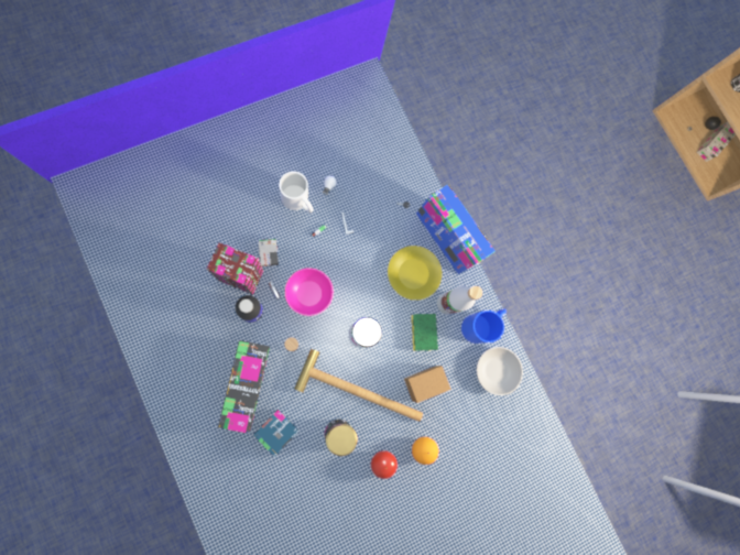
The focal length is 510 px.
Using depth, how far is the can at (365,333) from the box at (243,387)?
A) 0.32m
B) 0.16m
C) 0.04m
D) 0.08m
A)
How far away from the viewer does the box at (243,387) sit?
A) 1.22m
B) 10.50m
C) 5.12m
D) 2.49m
A)
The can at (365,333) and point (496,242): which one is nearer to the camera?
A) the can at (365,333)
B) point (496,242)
A)
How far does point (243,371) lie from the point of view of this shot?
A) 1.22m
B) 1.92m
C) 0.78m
A)
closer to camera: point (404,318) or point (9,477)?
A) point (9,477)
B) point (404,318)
B)
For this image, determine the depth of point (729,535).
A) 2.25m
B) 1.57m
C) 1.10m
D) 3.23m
A)
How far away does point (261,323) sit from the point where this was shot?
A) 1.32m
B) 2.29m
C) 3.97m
A)
